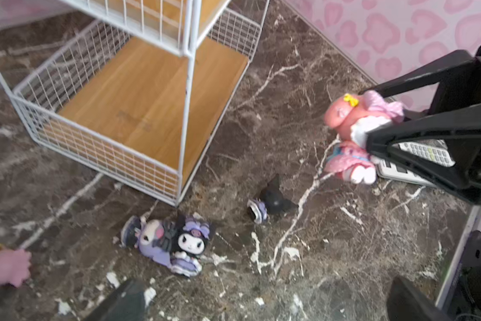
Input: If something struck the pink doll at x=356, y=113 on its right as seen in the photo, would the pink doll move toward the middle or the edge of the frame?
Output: the middle
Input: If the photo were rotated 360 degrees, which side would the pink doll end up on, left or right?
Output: right
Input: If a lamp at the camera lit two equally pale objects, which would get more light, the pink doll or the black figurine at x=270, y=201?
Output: the pink doll
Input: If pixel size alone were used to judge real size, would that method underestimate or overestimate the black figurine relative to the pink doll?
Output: underestimate
